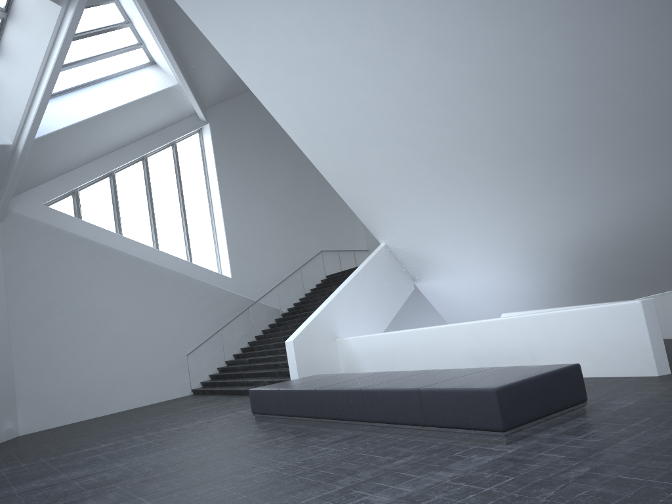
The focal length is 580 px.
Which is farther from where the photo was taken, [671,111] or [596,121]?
[596,121]

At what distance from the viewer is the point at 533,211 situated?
12396mm

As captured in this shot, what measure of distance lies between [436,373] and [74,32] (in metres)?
10.4

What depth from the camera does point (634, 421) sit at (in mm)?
5909

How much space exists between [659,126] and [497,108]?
8.50ft

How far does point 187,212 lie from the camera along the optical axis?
2085 cm

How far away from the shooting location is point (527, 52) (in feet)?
28.7

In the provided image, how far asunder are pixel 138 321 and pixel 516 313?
11333 millimetres

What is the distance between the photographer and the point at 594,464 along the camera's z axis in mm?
4732

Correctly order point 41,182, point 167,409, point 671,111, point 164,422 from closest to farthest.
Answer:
point 671,111, point 164,422, point 167,409, point 41,182

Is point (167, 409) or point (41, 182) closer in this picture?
point (167, 409)

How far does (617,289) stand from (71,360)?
14.2 metres

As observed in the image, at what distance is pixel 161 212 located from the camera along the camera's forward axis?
20.0 meters

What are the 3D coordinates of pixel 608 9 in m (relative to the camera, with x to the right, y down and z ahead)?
(3.48, -3.10, 7.45)

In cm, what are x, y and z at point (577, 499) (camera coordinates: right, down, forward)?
(167, 172, 403)

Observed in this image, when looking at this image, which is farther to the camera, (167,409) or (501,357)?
(167,409)

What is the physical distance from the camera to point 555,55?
8518 millimetres

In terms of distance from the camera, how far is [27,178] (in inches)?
616

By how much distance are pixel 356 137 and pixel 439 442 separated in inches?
341

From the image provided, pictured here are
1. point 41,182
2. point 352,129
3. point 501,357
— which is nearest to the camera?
point 501,357

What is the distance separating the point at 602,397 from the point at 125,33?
15251mm

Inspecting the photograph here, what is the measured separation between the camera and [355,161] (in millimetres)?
14666

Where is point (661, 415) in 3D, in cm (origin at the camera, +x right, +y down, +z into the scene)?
(334, 168, 597)
